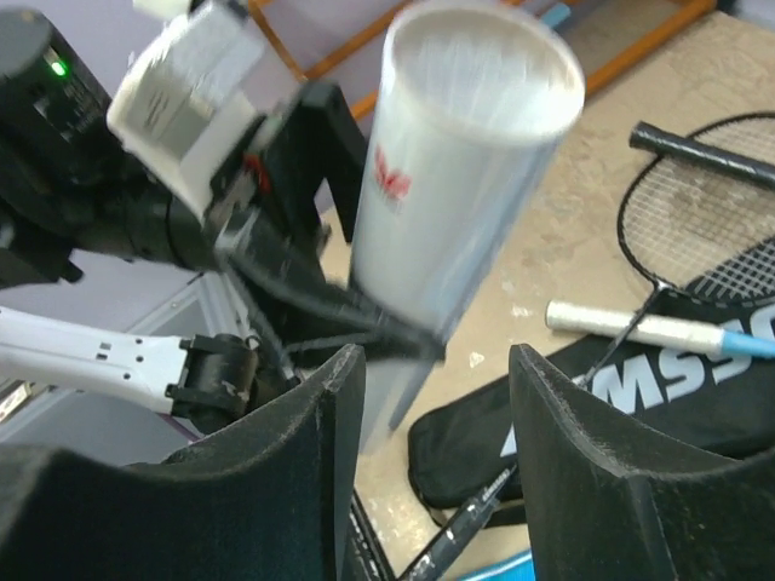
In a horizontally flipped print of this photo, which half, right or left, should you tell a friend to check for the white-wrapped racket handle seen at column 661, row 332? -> left
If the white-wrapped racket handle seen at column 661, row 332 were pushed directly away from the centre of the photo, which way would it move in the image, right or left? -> right
